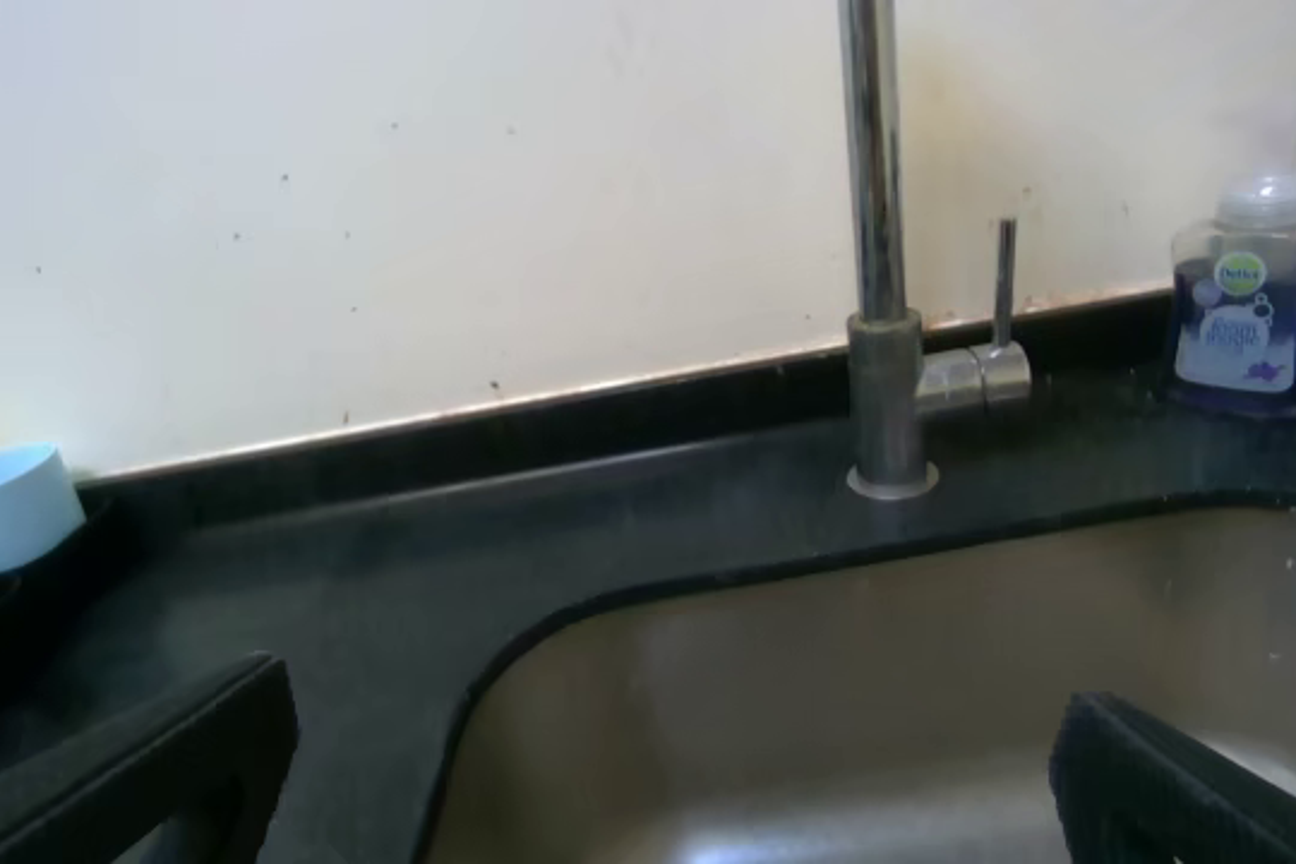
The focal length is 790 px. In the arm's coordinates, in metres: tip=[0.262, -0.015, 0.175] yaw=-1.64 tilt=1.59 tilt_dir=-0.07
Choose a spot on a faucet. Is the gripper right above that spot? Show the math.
Faucet: pixel (908, 385)
Where the gripper would land: below the picture
Gap right in the picture ≈ 0.091 m
Gap up in the picture ≈ 0.286 m
Picture right, in the arm's axes = (cos(yaw), sin(yaw)) = (cos(-1.64), sin(-1.64)) = (-0.069, -0.998)
Picture up, in the arm's axes = (-sin(yaw), cos(yaw)) = (0.998, -0.069)
Move = gap right × picture right + gap up × picture up = 0.091 × (-0.069, -0.998) + 0.286 × (0.998, -0.069) = (0.279, -0.111) m
New position = tip + move = (0.262, -0.015) + (0.279, -0.111) = (0.541, -0.126) m
Length of the move = √(0.279² + (-0.111)²) = 0.300 m
Lined up (within 0.02 m)? 0.300 ≥ 0.02, so no
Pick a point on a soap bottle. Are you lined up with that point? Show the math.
Soap bottle: pixel (1261, 260)
Where the gripper would land: below the picture
Gap right in the picture ≈ 0.277 m
Gap up in the picture ≈ 0.321 m
Picture right, in the arm's axes = (cos(yaw), sin(yaw)) = (cos(-1.64), sin(-1.64)) = (-0.069, -0.998)
Picture up, in the arm's axes = (-sin(yaw), cos(yaw)) = (0.998, -0.069)
Move = gap right × picture right + gap up × picture up = 0.277 × (-0.069, -0.998) + 0.321 × (0.998, -0.069) = (0.301, -0.299) m
New position = tip + move = (0.262, -0.015) + (0.301, -0.299) = (0.563, -0.314) m
Length of the move = √(0.301² + (-0.299)²) = 0.424 m
Lined up (within 0.02 m)? 0.424 ≥ 0.02, so no
